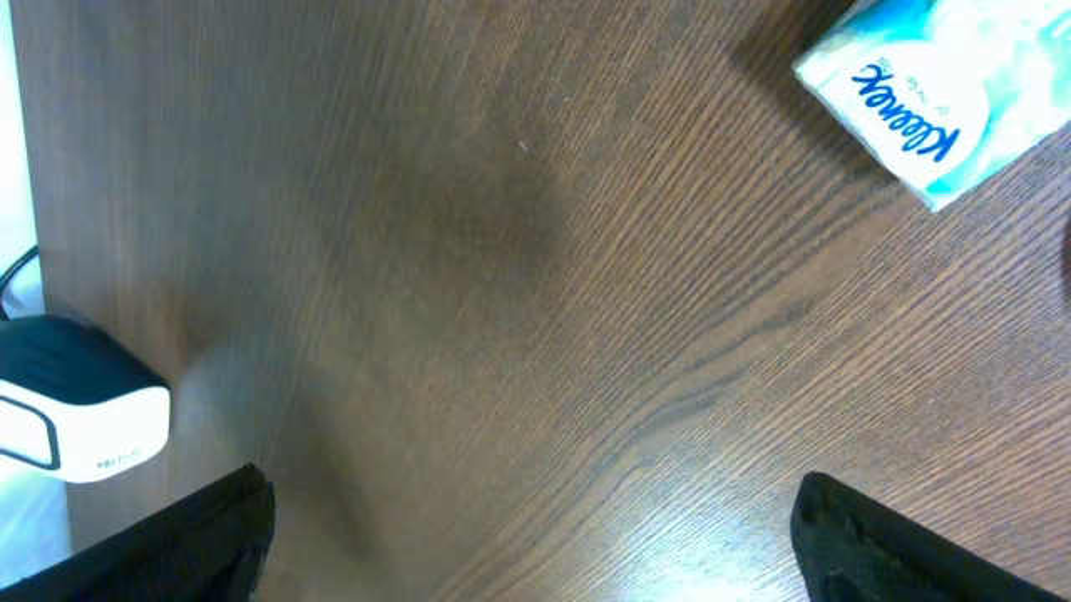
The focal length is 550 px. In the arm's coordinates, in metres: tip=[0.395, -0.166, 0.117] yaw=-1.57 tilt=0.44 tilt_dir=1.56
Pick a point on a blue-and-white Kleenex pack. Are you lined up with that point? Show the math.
Blue-and-white Kleenex pack: at (939, 74)
Where the gripper would land: (677, 269)
Offset right in the image ≈ 0.058 m
Offset up in the image ≈ 0.067 m
Image right, in the arm's axes = (cos(yaw), sin(yaw)) = (cos(-1.57), sin(-1.57)) = (0.001, -1.000)
Image up, in the arm's axes = (-sin(yaw), cos(yaw)) = (1.000, 0.001)
Move = offset right · image right + offset up · image up = 0.058 · (0.001, -1.000) + 0.067 · (1.000, 0.001) = (0.067, -0.058) m
Goal = tip + move = (0.395, -0.166) + (0.067, -0.058) = (0.462, -0.224) m
Distance to move = √(0.067² + (-0.058)²) = 0.089 m
Lined up (within 0.02 m)? 0.089 ≥ 0.02, so no
